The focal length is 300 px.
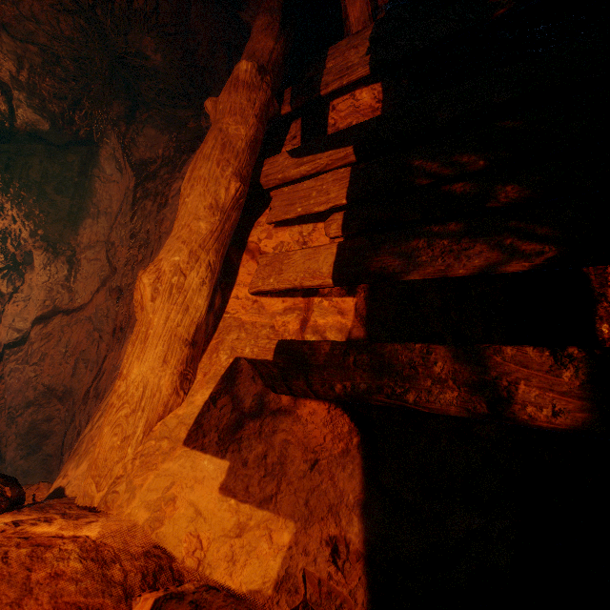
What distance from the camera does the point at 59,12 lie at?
3117mm

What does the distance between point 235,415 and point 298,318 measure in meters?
0.58

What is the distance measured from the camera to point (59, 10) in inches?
122

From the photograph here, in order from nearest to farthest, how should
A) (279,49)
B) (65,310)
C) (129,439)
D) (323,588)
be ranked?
(323,588)
(129,439)
(279,49)
(65,310)

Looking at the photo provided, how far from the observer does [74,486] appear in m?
1.59

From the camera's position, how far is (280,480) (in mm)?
1223

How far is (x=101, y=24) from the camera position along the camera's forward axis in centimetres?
322

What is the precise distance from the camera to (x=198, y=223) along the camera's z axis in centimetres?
175

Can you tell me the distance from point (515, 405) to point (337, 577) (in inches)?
34.3

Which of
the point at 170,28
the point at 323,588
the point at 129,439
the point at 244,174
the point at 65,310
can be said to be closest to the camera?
the point at 323,588

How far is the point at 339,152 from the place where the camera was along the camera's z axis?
178cm

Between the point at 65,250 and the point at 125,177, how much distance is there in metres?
1.42

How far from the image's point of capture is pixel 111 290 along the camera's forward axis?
3588 millimetres

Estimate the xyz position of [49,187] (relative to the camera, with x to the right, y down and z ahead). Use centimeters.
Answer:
(-368, -169, 439)

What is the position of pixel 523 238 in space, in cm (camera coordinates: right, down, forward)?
(79, -24, 110)

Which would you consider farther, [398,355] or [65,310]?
[65,310]

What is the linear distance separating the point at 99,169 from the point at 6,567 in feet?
16.2

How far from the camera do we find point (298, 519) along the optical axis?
1174mm

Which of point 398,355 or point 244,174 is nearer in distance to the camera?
point 398,355

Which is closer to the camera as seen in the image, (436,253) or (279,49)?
(436,253)

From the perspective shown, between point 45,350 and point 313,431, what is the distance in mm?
4340

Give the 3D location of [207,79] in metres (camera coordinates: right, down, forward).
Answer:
(-1.20, -2.77, 3.75)

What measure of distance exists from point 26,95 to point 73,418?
3871 mm
